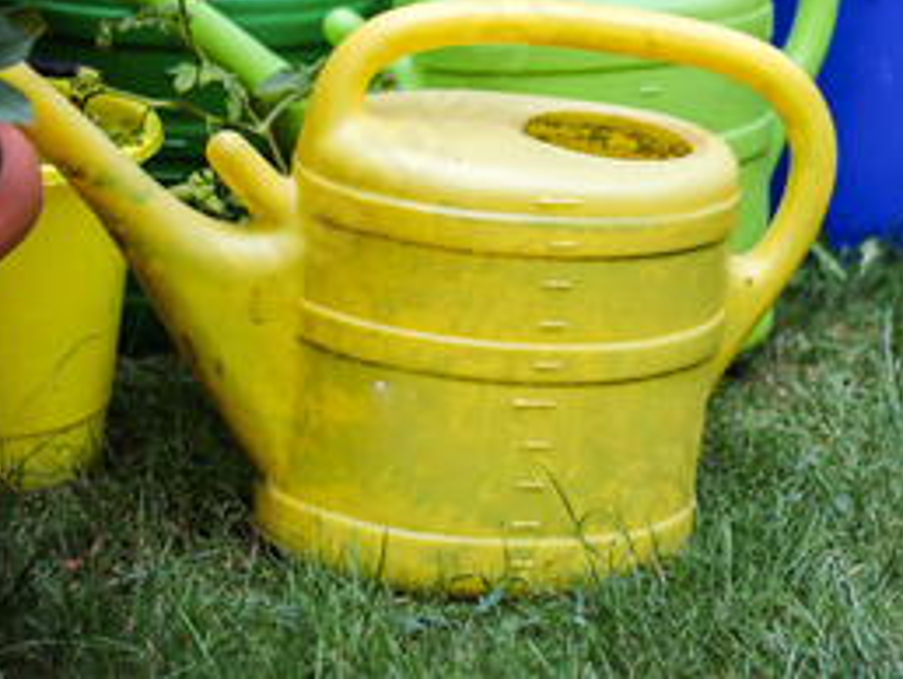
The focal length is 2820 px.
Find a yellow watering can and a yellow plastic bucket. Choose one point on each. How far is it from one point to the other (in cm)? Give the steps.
Yellow watering can: at (470, 295), depth: about 174.3 cm
Yellow plastic bucket: at (57, 323), depth: about 189.4 cm
Offset across the image: about 28.1 cm
Depth offset = 189.4 - 174.3 = 15.1 cm
Straight-line distance = sqrt(offset across the image^2 + depth offset^2) = sqrt(28.1^2 + 15.1^2) = 31.9 cm
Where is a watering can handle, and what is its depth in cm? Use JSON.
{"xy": [617, 43], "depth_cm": 178.9}
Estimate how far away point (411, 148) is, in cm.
175.3
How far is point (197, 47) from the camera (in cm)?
192.1
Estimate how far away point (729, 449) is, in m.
1.999
